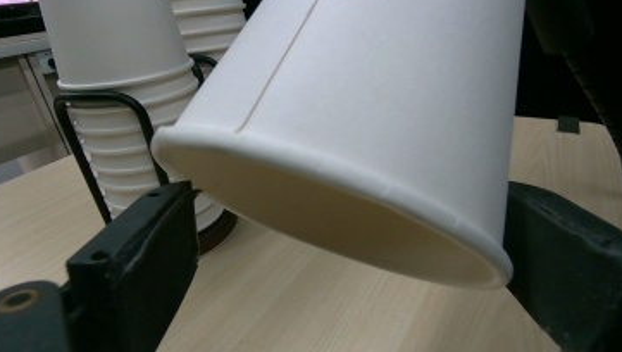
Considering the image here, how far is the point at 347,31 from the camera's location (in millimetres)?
69

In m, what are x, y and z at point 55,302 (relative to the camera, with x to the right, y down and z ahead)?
(-0.042, 0.021, 0.062)

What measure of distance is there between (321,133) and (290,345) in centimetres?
17.8

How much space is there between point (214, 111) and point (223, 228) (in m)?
0.238

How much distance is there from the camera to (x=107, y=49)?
21.8 centimetres

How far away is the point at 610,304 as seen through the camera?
0.210ft

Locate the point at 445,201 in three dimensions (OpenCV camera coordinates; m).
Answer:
(0.023, 0.004, 0.064)

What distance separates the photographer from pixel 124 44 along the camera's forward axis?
22.1 centimetres

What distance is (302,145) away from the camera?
61 millimetres

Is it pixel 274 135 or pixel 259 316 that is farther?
pixel 259 316

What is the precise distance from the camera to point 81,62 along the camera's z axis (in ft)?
0.725

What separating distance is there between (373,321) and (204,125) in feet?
0.602

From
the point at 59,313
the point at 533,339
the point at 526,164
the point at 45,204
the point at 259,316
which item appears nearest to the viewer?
the point at 59,313

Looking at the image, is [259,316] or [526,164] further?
[526,164]

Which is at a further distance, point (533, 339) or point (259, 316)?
point (259, 316)

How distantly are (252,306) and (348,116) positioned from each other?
0.657ft

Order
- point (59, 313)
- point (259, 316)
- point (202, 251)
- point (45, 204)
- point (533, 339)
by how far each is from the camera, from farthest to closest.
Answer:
point (45, 204), point (202, 251), point (259, 316), point (533, 339), point (59, 313)

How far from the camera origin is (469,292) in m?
0.226

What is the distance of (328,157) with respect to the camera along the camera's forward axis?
0.060 metres

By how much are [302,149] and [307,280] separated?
204 millimetres

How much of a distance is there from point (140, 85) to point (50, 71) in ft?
4.994

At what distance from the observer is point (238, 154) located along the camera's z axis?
6.4 centimetres

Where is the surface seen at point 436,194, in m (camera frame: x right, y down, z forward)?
(0.021, 0.003, 0.064)
